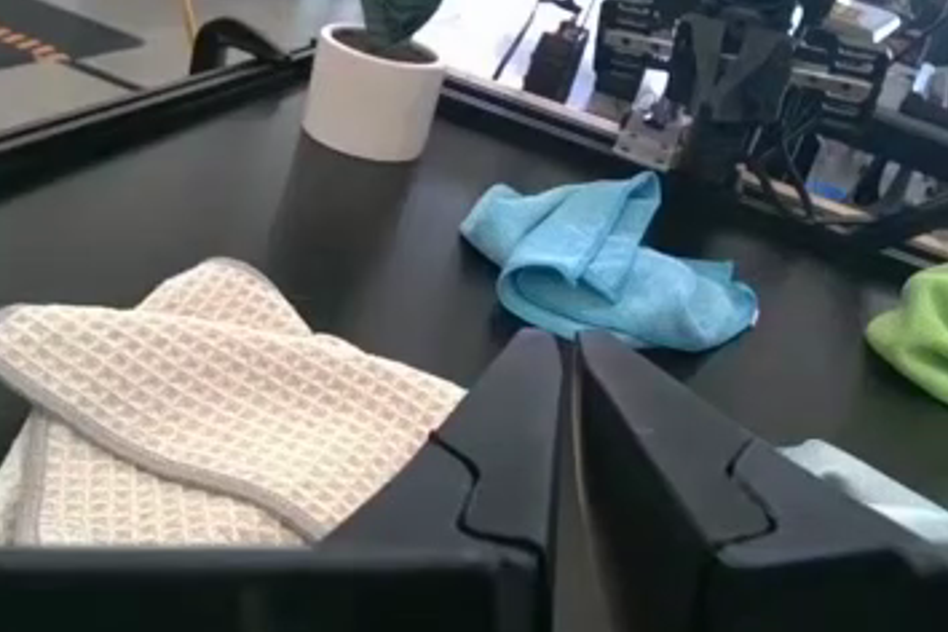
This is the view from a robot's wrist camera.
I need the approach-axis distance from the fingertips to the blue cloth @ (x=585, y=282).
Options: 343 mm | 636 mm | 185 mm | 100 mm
343 mm
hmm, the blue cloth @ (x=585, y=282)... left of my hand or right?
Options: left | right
right
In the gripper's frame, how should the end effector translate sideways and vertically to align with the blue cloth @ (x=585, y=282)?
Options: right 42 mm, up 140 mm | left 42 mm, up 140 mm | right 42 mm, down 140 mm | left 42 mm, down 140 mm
right 42 mm, down 140 mm
